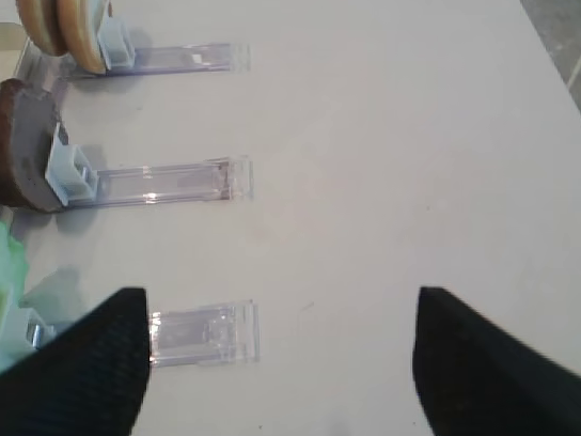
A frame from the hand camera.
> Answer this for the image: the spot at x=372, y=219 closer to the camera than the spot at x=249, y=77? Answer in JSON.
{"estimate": true}
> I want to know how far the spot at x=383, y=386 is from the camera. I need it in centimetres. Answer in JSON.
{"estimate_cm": 31.0}
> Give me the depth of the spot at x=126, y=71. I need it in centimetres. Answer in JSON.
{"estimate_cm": 47.9}
